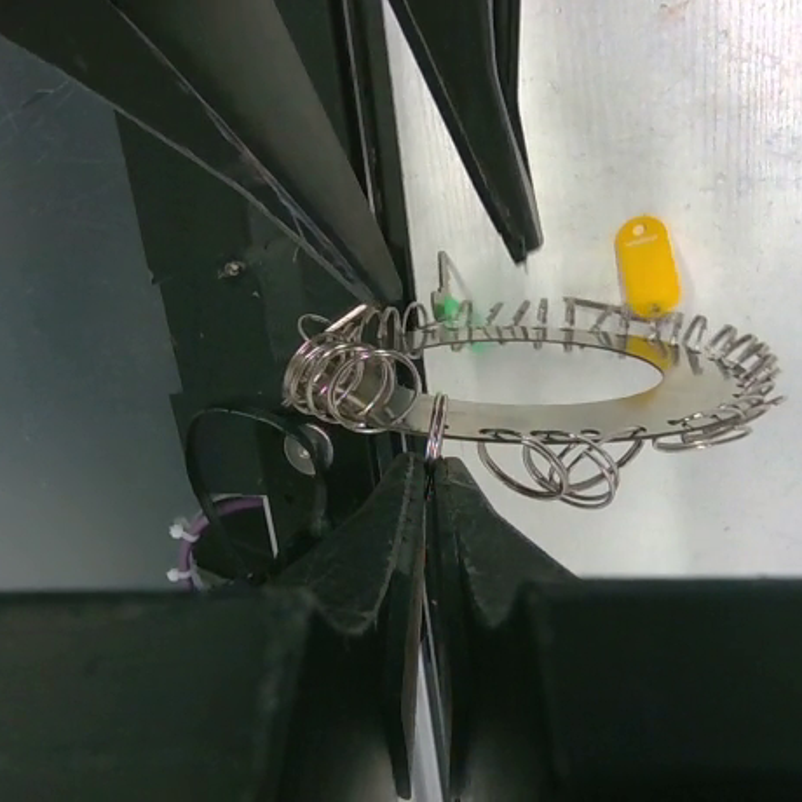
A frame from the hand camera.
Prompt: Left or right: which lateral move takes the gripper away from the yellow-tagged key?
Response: left

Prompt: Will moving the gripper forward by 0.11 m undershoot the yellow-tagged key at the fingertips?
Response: yep

